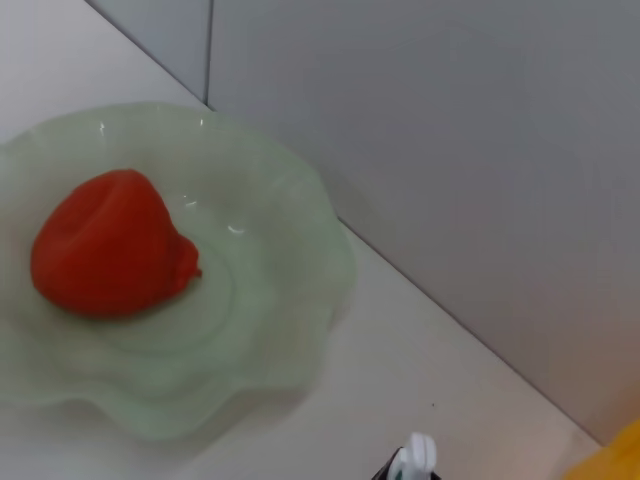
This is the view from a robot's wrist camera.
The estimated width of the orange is eight centimetres.
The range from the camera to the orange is thirty-one centimetres.
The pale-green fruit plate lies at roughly thirty-six centimetres from the camera.
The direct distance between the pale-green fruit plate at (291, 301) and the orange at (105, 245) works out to eleven centimetres.
